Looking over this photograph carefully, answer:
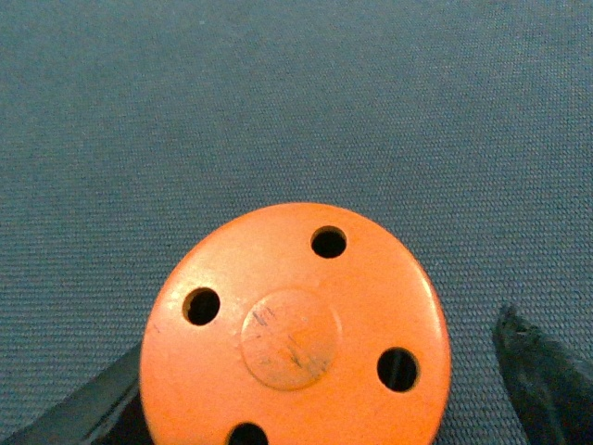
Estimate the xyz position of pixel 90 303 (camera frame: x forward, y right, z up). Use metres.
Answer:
(0.144, -0.083, -0.028)

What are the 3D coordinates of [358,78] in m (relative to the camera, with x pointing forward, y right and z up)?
(0.197, 0.029, 0.081)

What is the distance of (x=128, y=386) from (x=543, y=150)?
0.181 meters

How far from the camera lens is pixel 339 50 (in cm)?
21.1

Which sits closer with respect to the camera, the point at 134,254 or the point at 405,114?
the point at 134,254

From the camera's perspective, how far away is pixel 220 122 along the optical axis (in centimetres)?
18.8

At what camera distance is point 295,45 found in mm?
216

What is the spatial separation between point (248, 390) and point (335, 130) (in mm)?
140

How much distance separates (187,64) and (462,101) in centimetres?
15.3

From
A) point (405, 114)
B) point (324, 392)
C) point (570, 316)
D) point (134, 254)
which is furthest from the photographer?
point (405, 114)

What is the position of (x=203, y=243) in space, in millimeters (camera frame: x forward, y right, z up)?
(73, -20, -2)

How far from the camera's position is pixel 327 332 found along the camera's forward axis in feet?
0.213

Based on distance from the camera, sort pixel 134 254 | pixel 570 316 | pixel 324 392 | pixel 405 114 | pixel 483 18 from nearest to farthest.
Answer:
pixel 324 392, pixel 570 316, pixel 134 254, pixel 405 114, pixel 483 18

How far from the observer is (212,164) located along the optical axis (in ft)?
0.571

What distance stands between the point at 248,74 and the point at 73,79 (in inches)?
4.16

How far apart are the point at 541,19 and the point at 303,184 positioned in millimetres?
177

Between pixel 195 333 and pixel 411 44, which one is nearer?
pixel 195 333

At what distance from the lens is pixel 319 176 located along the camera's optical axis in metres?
0.165

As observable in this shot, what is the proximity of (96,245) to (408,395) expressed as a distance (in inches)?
5.64

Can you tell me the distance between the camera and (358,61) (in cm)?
20.4

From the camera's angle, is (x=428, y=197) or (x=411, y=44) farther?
(x=411, y=44)

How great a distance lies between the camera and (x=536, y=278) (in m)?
0.136

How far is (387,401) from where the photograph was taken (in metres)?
0.062
